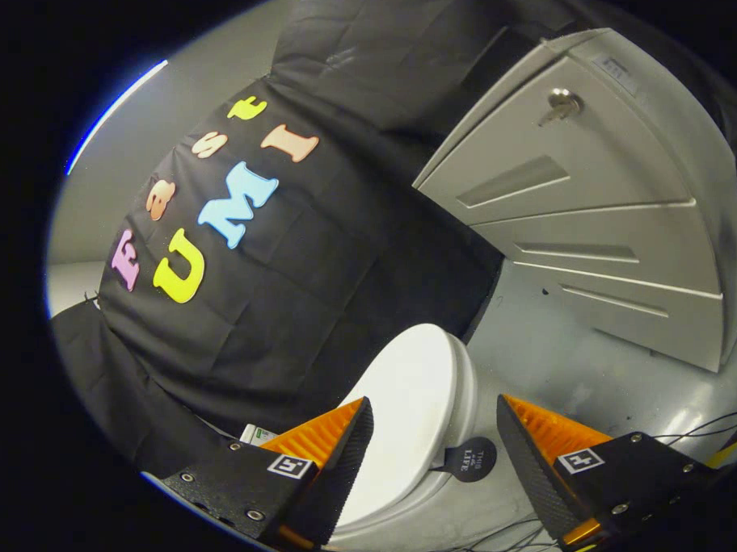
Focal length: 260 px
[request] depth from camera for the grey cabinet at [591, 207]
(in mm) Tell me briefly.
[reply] Somewhere near 150 mm.
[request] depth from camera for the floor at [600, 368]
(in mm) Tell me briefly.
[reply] Somewhere near 420 mm.
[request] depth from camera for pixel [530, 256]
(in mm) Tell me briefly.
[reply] Somewhere near 363 mm.
